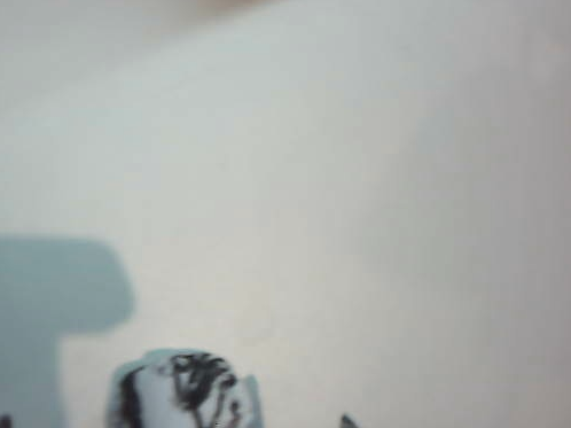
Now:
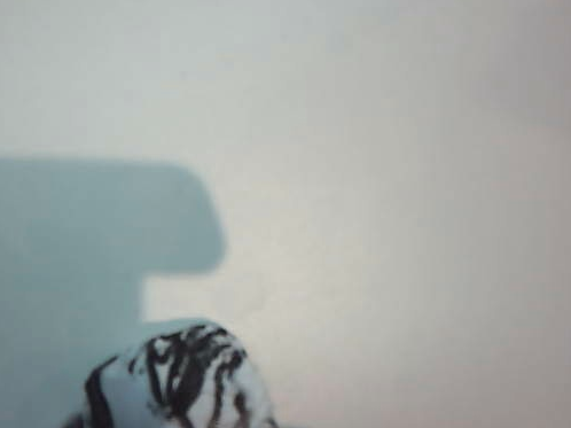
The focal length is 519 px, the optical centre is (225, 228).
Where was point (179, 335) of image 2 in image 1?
[193, 356]
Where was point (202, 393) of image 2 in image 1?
[209, 396]
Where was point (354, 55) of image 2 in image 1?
[318, 165]
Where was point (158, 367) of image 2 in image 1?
[181, 374]
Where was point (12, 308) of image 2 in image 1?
[65, 336]
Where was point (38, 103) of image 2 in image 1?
[94, 187]
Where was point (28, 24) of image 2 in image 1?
[90, 131]
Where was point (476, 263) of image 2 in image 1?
[402, 315]
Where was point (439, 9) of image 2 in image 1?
[375, 137]
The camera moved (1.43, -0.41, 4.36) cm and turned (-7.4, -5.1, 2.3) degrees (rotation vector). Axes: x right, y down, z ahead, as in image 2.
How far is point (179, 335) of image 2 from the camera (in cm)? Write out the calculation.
Same point in image 1: (193, 356)
Lens distortion: small
Without the rotation = (193, 356) rotated by (7.4, 5.1, -2.3) degrees = (243, 287)
Disparity in x = 243 - 179 = 64 px
Pixels from centre = 243 - 225 = 18 px
Depth = (focal length · move right - pixels from centre · move ahead) / disparity = (519 · 1.43 - 18 · 4.36) / 64 = (742.17 - 78.48) / 64 = 663.69 / 64 = 10.4 cm
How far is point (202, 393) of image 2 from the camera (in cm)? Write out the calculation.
Same point in image 1: (209, 396)
Lens distortion: small
Without the rotation = (209, 396) rotated by (7.4, 5.1, -2.3) degrees = (260, 324)
Disparity in y = 324 - 393 = -69 px
Pixels from centre = 324 - 228 = 96 px
Depth = (focal length · move down - pixels from centre · move ahead) / disparity = (519 · (-0.41) - 96 · 4.36) / (-69) = (-212.79 - 418.56) / (-69) = -631.35 / (-69) = 9.2 cm
